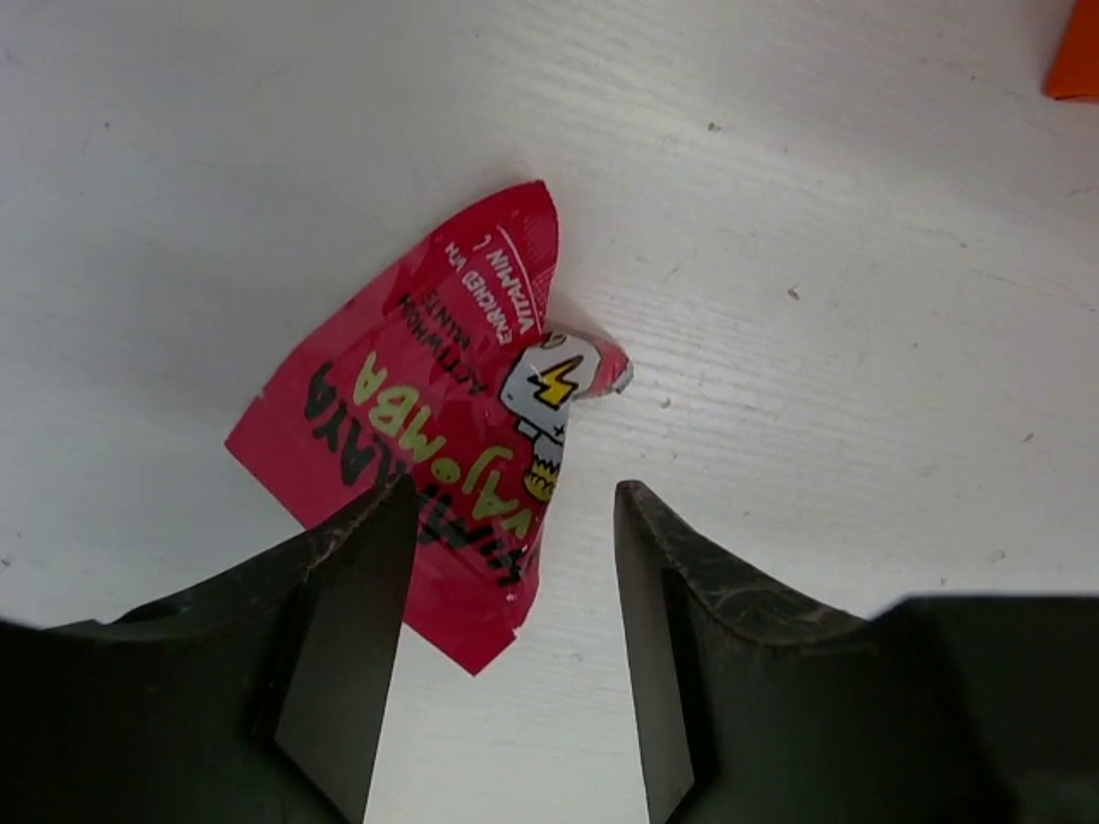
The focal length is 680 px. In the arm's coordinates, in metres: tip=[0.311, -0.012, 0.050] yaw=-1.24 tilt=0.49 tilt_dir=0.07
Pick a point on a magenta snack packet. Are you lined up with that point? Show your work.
Magenta snack packet: pixel (421, 421)
Spot straight below the gripper: (511, 490)
Gap right in the picture ≈ -0.019 m
Gap up in the picture ≈ 0.014 m
Picture right, in the arm's axes = (cos(yaw), sin(yaw)) = (cos(-1.24), sin(-1.24)) = (0.325, -0.946)
Picture up, in the arm's axes = (-sin(yaw), cos(yaw)) = (0.946, 0.325)
Move = gap right × picture right + gap up × picture up = -0.019 × (0.325, -0.946) + 0.014 × (0.946, 0.325) = (0.007, 0.023) m
Goal = tip + move = (0.311, -0.012) + (0.007, 0.023) = (0.318, 0.011) m
Length of the move = √(0.007² + 0.023²) = 0.024 m
Lined up (within 0.02 m)? 0.024 ≥ 0.02, so no
